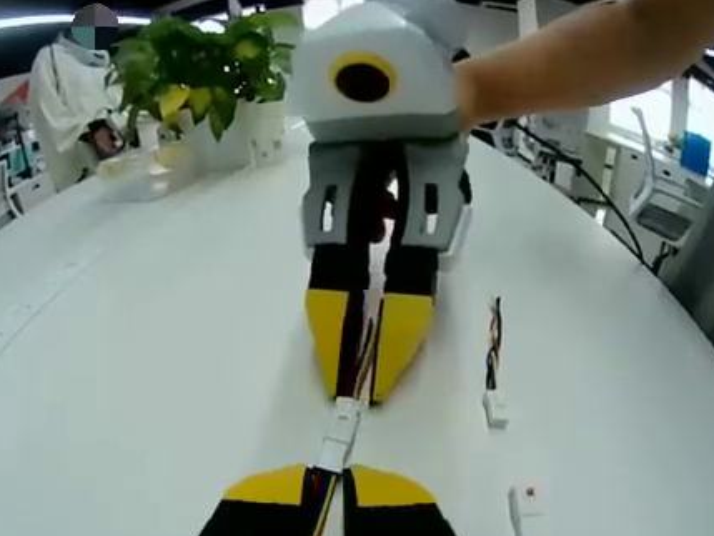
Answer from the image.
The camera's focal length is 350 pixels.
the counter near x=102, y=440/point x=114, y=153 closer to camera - the counter near x=102, y=440
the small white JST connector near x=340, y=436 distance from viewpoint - 4.9 in
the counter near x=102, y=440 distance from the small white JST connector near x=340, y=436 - 4.6 in
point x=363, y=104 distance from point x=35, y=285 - 14.6 in
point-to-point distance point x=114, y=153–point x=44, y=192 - 76.5 in
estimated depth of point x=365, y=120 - 6.1 in
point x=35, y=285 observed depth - 10.1 in
